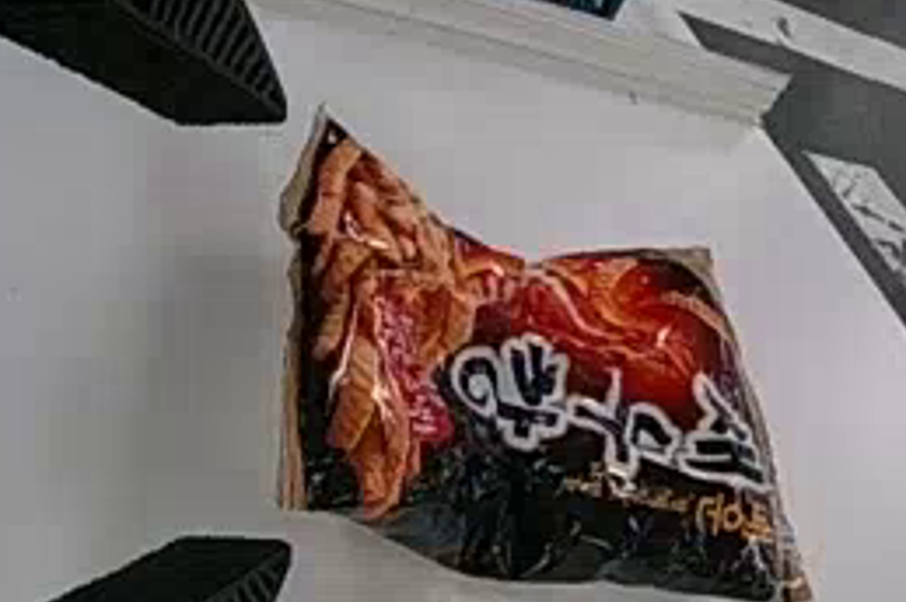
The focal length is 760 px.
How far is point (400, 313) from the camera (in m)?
0.238
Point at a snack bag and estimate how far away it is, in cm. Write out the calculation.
Pixel: (522, 425)
Opposite edges: (295, 307), (775, 483)
Apparent size = √((775 − 295)² + (483 − 307)²) = 511 px
Real size ≈ 18.1 cm
Depth = focal length × real size / apparent size = 760 × 18.1 / 511 = 26.9 cm
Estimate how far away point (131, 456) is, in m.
0.234
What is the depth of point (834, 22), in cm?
415.8
